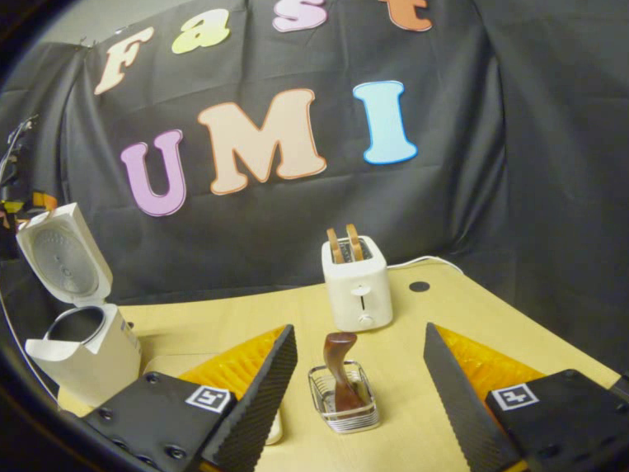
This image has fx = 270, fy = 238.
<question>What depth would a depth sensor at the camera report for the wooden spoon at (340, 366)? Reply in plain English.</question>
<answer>About 9.5 inches from the camera.</answer>
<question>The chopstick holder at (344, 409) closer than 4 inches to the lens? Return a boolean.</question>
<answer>False</answer>
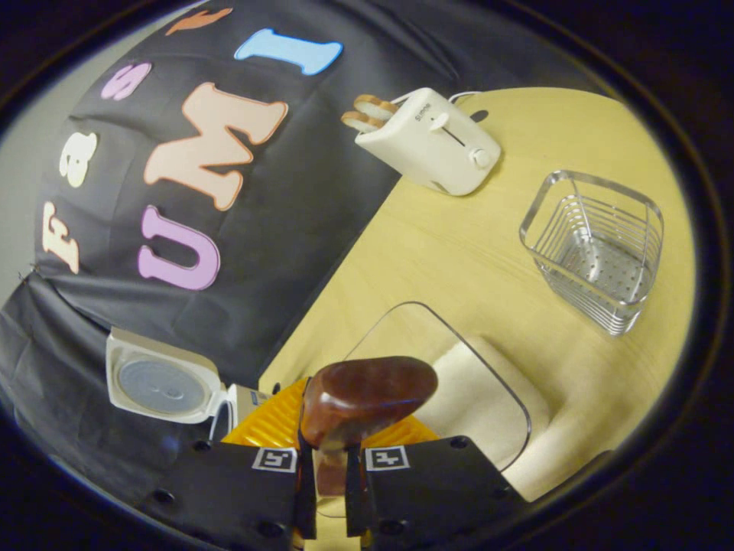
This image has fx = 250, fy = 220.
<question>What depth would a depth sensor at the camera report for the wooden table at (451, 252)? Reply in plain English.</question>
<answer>About 13.6 inches from the camera.</answer>
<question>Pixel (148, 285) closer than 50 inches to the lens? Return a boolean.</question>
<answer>True</answer>
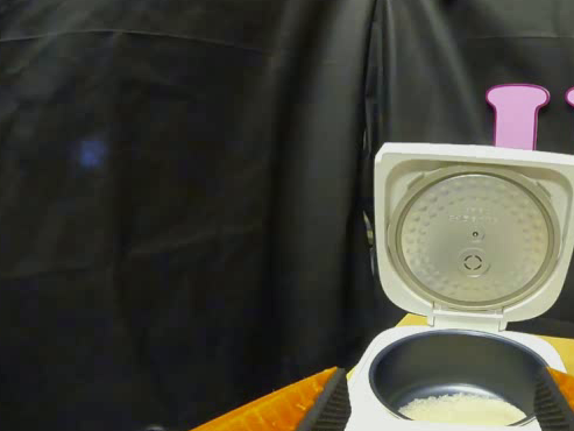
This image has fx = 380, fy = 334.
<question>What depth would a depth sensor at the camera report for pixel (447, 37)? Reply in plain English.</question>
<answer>About 29.3 inches from the camera.</answer>
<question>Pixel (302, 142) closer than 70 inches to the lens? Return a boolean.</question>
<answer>True</answer>
